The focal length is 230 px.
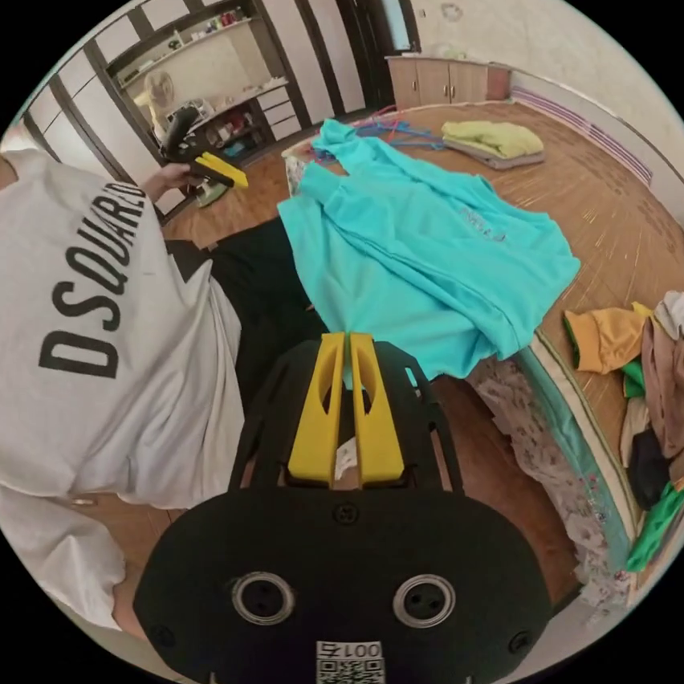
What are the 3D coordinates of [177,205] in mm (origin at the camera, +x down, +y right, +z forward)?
(-1631, -1996, 2007)

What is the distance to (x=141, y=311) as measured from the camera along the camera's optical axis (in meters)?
0.148

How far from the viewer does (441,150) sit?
50.8cm

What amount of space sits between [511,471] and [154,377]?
0.966m

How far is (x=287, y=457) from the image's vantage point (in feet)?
0.206

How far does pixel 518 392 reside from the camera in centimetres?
34.4

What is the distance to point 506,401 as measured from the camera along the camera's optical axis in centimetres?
41.4

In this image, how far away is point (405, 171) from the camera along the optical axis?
1.458ft

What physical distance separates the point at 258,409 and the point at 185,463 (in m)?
0.184

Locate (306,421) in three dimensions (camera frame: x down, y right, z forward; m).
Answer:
(0.027, -0.012, 0.073)

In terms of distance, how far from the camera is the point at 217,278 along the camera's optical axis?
29.7 cm

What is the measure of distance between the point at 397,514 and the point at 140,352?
203 mm

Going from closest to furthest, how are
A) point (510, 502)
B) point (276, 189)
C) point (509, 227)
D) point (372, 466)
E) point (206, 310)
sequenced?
point (372, 466), point (206, 310), point (509, 227), point (510, 502), point (276, 189)

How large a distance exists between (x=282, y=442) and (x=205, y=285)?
23.7cm

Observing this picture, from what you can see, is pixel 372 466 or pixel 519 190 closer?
pixel 372 466

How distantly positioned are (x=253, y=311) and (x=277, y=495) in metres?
0.268

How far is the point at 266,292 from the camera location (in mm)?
313

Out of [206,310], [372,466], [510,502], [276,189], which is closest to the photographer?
[372,466]

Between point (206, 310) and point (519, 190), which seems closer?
point (206, 310)

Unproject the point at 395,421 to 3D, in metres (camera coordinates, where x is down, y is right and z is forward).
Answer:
(0.027, 0.018, 0.073)

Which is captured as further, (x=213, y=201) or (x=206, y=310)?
(x=213, y=201)

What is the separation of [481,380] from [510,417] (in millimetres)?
114

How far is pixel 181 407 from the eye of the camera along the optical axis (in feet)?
0.549
